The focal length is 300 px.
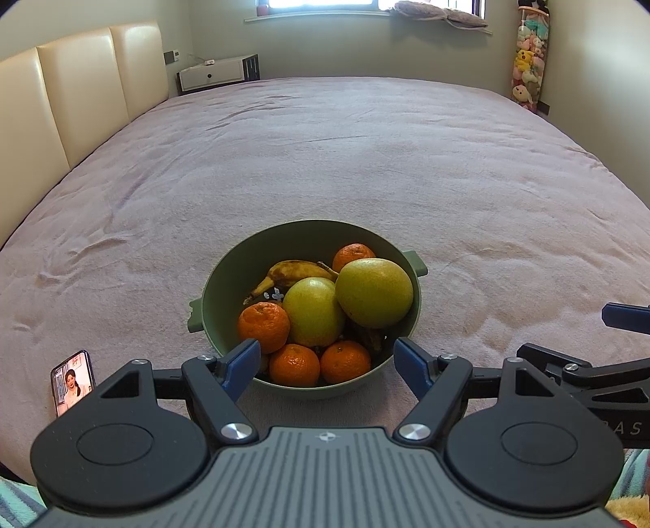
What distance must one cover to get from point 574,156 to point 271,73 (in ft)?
6.78

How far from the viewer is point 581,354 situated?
266 millimetres

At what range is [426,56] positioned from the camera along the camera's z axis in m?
1.82

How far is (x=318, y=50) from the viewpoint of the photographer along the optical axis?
1.82 meters

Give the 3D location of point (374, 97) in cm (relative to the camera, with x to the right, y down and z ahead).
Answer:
(18.2, -65.6, 100.4)

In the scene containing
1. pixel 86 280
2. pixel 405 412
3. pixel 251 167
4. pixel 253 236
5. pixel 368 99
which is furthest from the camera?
pixel 368 99

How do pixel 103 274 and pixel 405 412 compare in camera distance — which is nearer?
pixel 405 412

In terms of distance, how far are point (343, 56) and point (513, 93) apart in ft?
4.64

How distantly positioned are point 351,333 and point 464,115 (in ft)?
3.18

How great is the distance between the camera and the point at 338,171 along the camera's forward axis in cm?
57.5

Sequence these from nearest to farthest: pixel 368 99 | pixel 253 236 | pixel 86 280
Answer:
pixel 253 236
pixel 86 280
pixel 368 99

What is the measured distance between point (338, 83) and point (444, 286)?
49.12 inches

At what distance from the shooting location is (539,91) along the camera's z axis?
1.73 metres

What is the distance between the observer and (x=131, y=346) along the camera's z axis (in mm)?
303

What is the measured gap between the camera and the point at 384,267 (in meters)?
0.26

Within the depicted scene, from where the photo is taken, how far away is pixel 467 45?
1.71 m

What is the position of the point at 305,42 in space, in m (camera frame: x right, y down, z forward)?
(-0.157, -1.689, 1.767)

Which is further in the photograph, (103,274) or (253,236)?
(103,274)

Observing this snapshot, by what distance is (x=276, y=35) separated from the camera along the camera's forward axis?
1.72 m

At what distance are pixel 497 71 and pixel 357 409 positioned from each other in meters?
2.75

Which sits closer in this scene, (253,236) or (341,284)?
(341,284)

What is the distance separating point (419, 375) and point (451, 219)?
1.307 feet

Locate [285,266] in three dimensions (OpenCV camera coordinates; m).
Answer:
(-0.045, -0.006, 0.334)
